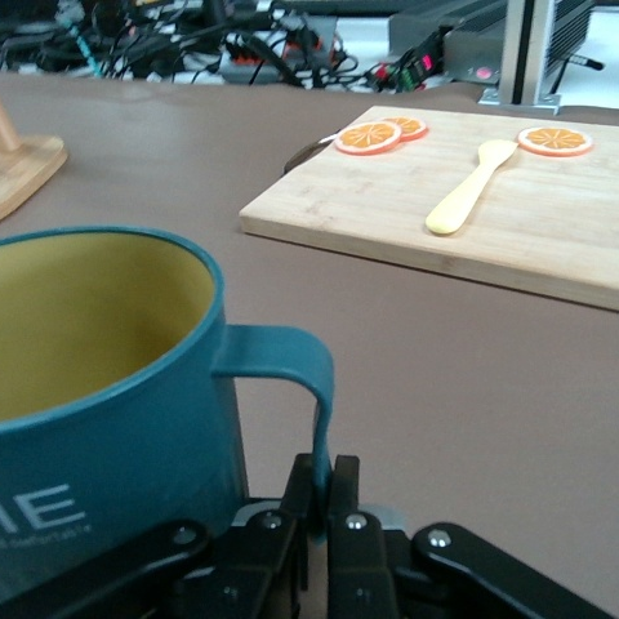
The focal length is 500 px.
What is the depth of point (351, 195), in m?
0.361
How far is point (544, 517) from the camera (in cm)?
18.6
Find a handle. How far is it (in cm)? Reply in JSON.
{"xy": [254, 351], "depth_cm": 11.9}
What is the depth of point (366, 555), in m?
0.106
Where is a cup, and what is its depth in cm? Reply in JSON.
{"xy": [90, 353], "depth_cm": 14.8}
